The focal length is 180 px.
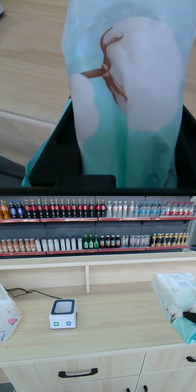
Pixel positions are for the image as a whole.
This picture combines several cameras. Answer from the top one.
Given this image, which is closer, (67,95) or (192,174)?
(192,174)

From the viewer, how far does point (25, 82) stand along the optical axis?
1.054ft

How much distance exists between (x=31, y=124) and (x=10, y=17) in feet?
0.880

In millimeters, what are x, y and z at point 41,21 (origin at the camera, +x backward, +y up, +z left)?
(-398, 167, 123)

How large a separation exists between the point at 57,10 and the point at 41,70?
17.2 centimetres

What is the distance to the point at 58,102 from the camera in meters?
0.296

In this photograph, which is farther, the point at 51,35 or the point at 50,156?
the point at 51,35

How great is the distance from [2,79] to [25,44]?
0.088 m

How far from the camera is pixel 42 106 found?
0.294 metres

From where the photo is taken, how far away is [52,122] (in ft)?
0.912

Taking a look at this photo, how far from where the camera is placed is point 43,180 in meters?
0.067

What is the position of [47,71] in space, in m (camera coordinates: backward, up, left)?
(-0.330, 0.047, 0.091)

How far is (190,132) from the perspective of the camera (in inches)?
3.35

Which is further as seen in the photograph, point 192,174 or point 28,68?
point 28,68

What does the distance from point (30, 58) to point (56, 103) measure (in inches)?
4.56

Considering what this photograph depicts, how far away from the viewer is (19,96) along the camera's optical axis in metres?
0.308

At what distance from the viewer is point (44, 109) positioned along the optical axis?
0.956ft
